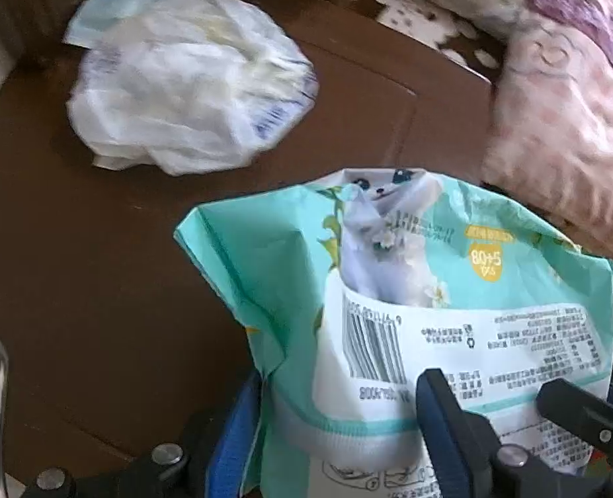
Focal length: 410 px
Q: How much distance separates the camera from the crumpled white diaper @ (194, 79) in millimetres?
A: Close to 234 mm.
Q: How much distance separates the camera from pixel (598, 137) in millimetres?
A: Close to 363 mm.
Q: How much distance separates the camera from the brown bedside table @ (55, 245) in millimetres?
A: Close to 243 mm.
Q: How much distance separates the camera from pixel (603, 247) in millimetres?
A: Close to 466 mm.
